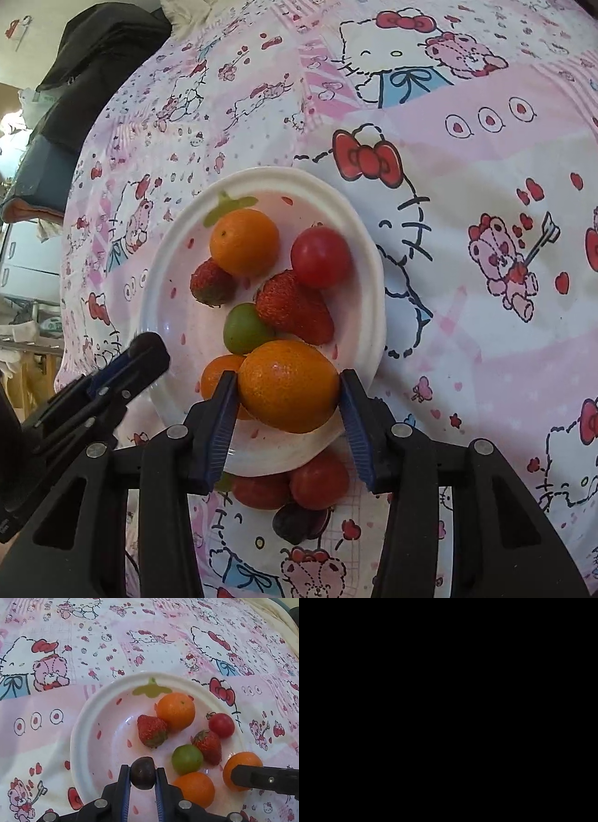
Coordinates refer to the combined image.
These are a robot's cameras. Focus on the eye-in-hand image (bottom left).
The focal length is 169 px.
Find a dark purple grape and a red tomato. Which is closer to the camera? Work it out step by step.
Dark purple grape: at (143, 776), depth: about 10.9 cm
Red tomato: at (221, 724), depth: about 18.0 cm
Compare the depths: 10.9 < 18.0
Answer: dark purple grape
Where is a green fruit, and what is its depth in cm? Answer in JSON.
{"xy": [186, 759], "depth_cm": 15.9}
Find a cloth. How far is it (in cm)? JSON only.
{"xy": [31, 690], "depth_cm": 15.2}
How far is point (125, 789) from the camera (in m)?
0.092
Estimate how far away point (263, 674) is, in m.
0.279
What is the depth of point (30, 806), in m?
0.120
